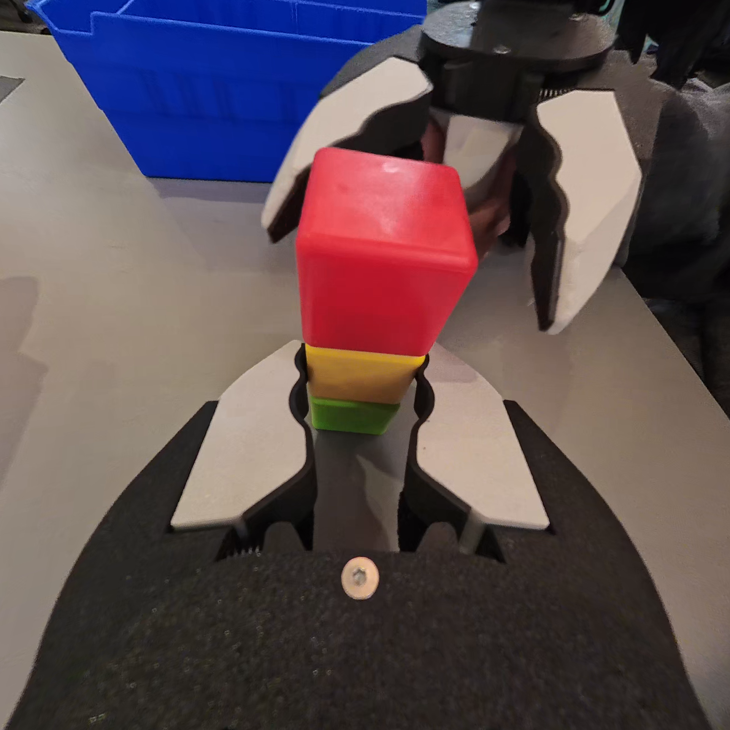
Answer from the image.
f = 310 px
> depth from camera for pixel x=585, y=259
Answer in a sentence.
Pixel x=585, y=259 is at a depth of 3 in.
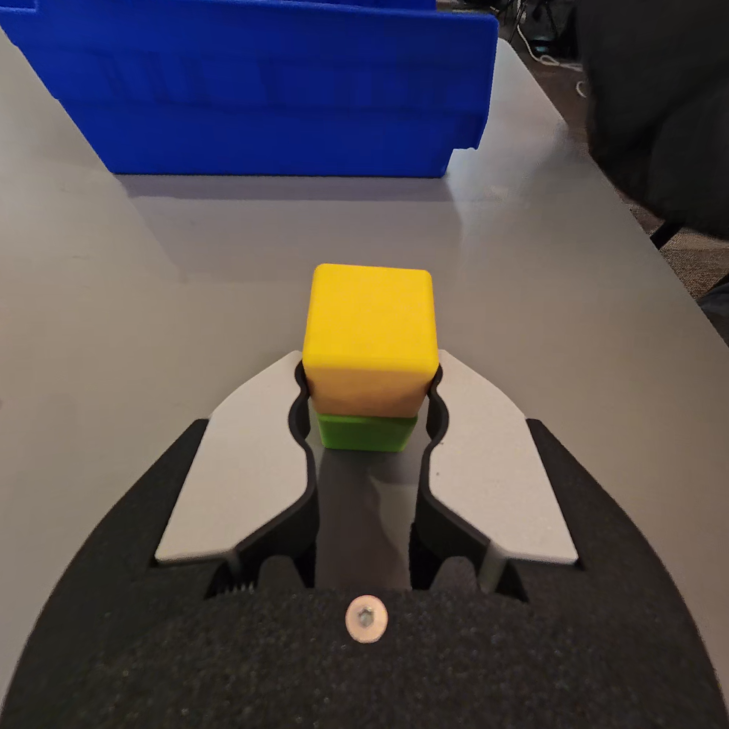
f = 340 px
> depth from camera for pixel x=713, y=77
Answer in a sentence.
Pixel x=713, y=77 is at a depth of 9 in.
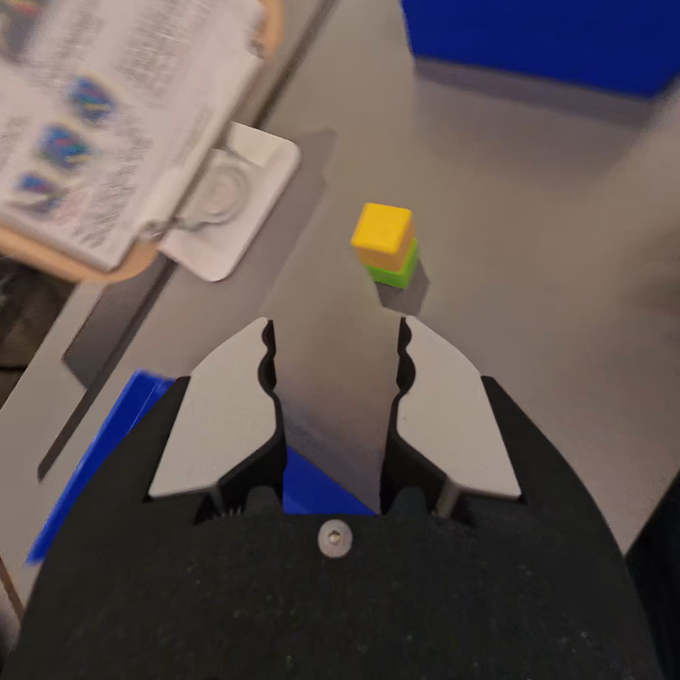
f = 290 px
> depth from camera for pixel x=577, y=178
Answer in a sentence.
Pixel x=577, y=178 is at a depth of 11 in.
